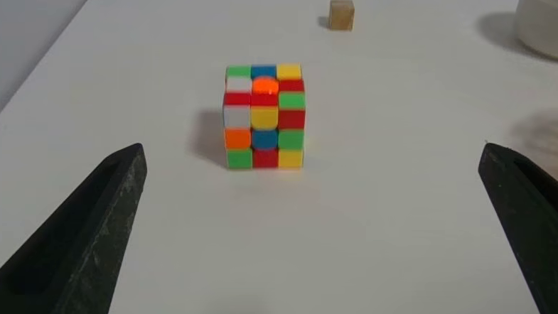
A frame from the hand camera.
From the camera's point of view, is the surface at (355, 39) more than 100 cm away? no
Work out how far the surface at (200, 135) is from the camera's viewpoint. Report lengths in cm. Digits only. 37.0
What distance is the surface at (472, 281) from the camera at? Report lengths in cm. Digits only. 26.8
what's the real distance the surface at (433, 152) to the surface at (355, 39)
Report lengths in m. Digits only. 0.192
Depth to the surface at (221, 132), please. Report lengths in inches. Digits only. 14.7
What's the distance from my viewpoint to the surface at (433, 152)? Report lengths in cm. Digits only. 36.0
